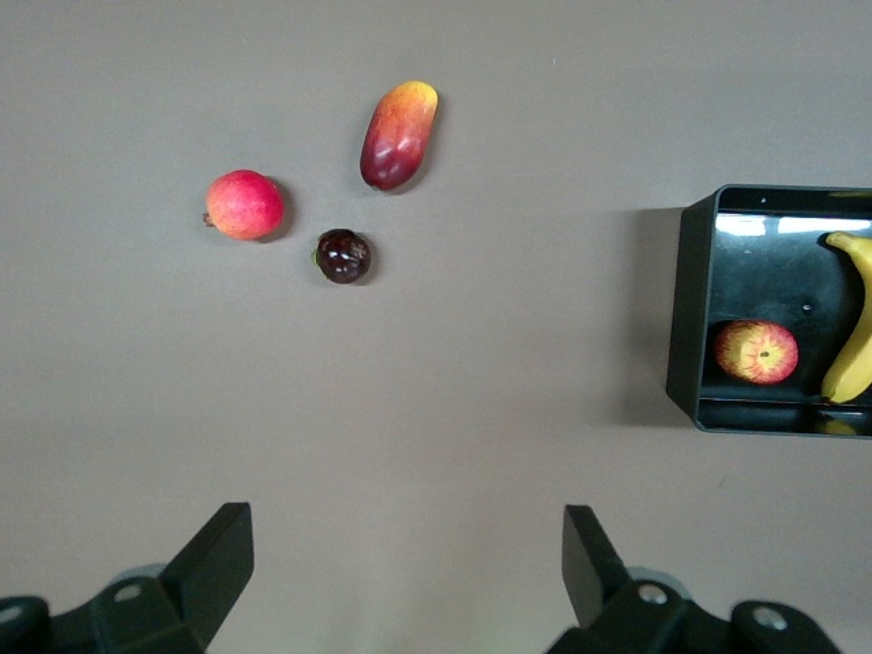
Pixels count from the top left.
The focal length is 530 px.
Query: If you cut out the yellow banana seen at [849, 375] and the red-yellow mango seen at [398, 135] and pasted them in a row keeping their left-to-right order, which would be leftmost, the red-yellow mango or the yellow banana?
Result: the red-yellow mango
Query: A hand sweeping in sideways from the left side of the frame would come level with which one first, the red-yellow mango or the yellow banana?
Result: the red-yellow mango
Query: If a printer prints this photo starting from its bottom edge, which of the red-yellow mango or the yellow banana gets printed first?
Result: the yellow banana
